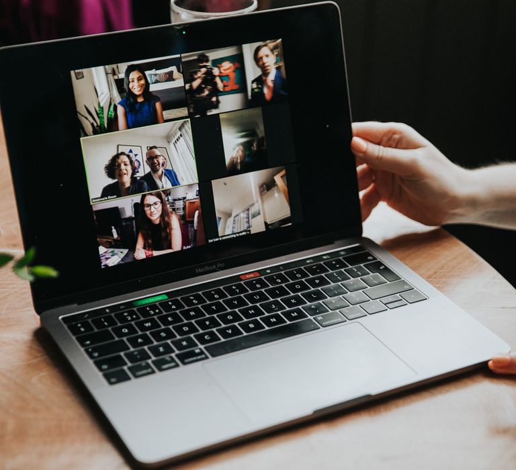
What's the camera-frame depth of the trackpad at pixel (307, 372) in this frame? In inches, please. 28.5 inches.
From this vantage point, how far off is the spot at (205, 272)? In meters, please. 0.827 meters.
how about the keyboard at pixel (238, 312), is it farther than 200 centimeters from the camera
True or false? False.
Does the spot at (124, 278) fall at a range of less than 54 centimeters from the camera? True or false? False.
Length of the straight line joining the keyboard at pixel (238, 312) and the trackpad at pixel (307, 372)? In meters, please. 0.083 meters.
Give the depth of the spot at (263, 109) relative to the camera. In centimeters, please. 82.1 centimeters.
